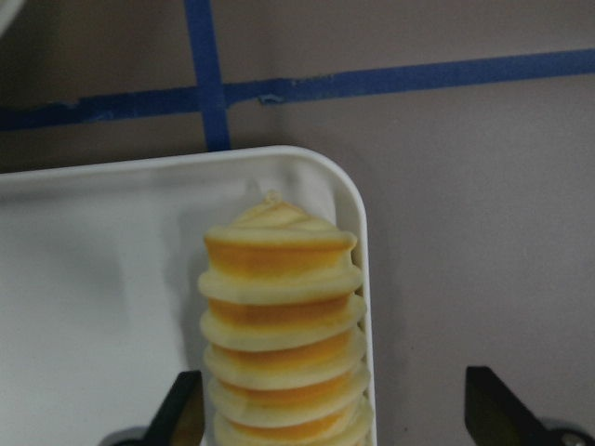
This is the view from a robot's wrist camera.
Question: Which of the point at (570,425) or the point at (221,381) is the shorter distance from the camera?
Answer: point at (221,381)

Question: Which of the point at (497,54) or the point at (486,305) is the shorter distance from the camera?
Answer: point at (497,54)

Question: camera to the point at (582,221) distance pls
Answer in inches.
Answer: 7.7

